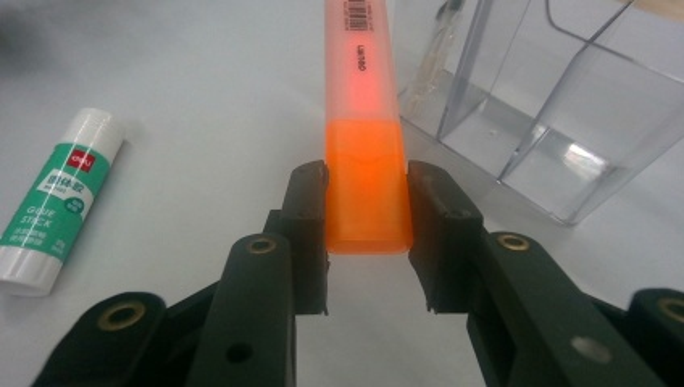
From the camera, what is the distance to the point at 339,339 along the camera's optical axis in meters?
0.148

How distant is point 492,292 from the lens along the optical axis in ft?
0.220

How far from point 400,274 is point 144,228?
0.130m

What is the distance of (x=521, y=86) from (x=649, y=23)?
22.7 centimetres

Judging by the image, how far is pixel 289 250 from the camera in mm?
71

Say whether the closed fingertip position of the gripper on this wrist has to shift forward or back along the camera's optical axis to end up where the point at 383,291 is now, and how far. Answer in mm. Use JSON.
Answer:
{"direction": "forward", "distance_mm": 47}

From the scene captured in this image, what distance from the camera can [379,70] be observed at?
0.125 m

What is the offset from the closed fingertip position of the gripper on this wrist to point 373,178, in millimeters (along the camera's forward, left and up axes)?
(-13, 0, 11)

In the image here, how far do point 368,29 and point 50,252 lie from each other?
168 millimetres

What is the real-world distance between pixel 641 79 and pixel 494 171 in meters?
0.086

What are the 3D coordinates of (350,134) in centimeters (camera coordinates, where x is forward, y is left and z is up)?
(10.7, -0.3, 1.8)

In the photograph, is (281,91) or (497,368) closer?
(497,368)

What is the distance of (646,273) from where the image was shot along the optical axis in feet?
0.536

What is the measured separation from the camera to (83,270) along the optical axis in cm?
16.5

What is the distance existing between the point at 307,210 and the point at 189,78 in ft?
0.673

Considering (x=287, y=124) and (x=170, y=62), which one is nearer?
(x=287, y=124)

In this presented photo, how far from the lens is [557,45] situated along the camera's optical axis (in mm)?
125

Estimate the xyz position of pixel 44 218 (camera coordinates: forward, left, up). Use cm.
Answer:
(15.6, 13.4, -1.1)

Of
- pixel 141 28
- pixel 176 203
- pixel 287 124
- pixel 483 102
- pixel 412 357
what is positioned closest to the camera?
pixel 412 357

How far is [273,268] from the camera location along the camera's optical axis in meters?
0.066

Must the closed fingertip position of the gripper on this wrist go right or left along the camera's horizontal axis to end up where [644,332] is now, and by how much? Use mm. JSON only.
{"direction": "right", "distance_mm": 41}

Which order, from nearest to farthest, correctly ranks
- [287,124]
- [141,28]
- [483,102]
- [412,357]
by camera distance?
[412,357], [483,102], [287,124], [141,28]

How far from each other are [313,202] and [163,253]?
0.121m

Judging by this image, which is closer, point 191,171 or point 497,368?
point 497,368

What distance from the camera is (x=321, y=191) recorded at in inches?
3.51

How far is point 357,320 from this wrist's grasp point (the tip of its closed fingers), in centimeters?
6.3

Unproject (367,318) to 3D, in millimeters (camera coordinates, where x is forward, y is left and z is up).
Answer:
(152, -11, -55)
